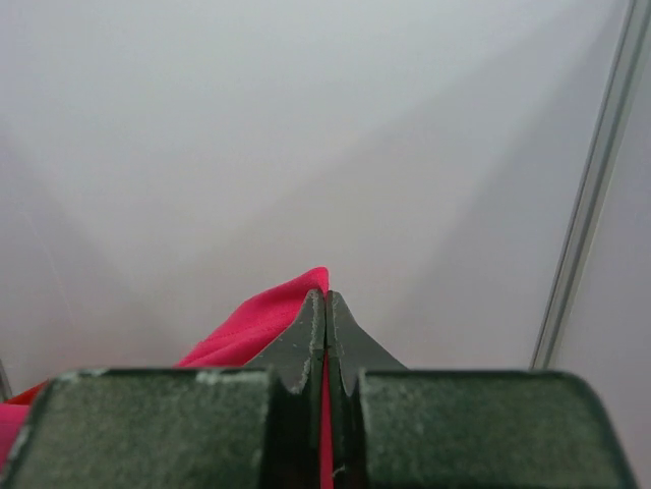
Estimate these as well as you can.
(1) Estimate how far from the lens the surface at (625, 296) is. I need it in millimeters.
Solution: Looks like 538 mm.
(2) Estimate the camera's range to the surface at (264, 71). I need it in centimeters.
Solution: Depth: 63.1 cm.
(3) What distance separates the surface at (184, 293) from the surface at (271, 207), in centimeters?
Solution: The distance is about 26.5 cm.
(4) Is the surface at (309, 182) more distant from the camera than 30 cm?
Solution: Yes
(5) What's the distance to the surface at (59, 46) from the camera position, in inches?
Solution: It's about 25.9 in away.
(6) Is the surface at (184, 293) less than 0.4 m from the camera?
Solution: No
